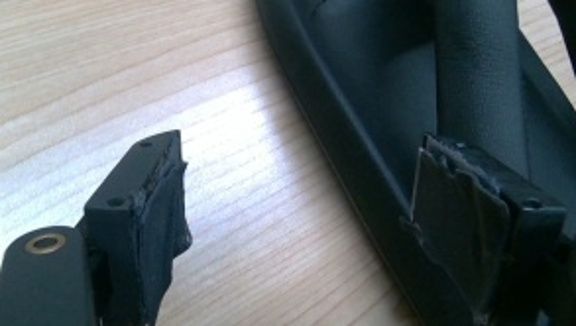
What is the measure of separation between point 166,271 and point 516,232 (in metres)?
0.07

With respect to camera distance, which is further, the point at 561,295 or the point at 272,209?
the point at 272,209

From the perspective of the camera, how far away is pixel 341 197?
163mm

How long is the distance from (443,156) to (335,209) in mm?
70

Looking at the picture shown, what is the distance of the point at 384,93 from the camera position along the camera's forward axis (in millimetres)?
170

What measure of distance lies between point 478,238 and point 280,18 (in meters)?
0.12

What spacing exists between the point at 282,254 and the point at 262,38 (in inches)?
3.56

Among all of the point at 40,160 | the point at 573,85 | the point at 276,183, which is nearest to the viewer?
the point at 40,160

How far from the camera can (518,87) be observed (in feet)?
0.44

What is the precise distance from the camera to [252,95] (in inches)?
6.59

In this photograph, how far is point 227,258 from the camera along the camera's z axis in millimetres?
141

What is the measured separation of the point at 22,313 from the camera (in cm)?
5.4

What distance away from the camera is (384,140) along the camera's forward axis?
0.15 metres

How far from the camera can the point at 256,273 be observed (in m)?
0.14

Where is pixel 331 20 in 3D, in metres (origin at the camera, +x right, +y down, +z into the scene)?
(0.017, -0.059, 0.176)

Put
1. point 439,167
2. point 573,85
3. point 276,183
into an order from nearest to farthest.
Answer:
point 439,167, point 276,183, point 573,85

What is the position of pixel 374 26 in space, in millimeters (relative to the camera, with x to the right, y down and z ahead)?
(36, -58, 183)

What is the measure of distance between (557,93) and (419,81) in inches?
2.79

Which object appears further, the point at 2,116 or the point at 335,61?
the point at 335,61

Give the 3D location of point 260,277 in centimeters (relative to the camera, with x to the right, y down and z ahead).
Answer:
(-0.9, 3.8, 14.2)

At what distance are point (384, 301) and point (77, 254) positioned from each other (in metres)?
0.12

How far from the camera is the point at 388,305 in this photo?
15.3cm

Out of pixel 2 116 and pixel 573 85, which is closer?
pixel 2 116
